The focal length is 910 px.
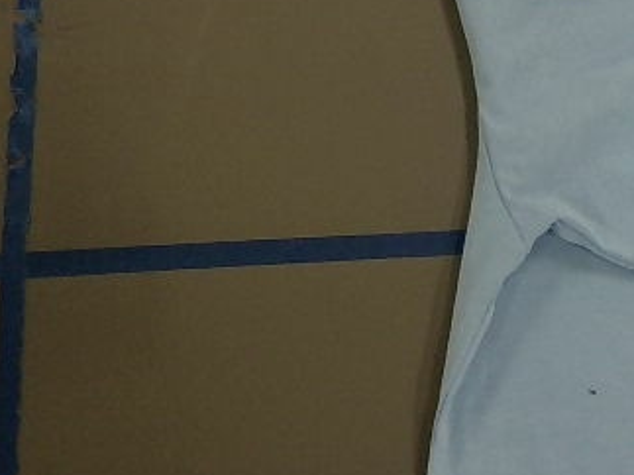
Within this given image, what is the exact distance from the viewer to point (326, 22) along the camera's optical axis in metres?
0.39

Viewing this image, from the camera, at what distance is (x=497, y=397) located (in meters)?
0.35

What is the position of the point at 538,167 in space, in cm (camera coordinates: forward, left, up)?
(36.5, -9.0, 2.8)

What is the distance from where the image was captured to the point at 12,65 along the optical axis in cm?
37.6

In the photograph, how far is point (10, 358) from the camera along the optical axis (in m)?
0.35

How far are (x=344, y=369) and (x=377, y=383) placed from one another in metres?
0.01

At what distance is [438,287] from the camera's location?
36.1 centimetres

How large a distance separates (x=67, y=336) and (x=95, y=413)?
0.03 m

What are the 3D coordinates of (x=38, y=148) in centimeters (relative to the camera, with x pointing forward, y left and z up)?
(36.9, 10.9, 3.6)

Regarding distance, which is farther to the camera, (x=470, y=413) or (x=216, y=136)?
(x=216, y=136)

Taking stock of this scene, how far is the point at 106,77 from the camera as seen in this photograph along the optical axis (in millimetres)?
376

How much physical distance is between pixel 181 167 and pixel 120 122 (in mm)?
31

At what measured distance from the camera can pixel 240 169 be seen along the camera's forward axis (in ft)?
1.21

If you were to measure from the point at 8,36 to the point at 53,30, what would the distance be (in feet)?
0.06

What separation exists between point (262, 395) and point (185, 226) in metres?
0.07

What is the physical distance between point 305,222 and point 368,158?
3.7 centimetres

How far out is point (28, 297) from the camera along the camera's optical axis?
0.36 metres

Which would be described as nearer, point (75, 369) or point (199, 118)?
point (75, 369)

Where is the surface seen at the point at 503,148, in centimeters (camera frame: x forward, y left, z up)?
(36.7, -7.6, 3.6)

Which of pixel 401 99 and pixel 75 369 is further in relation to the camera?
pixel 401 99

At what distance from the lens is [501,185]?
14.29 inches
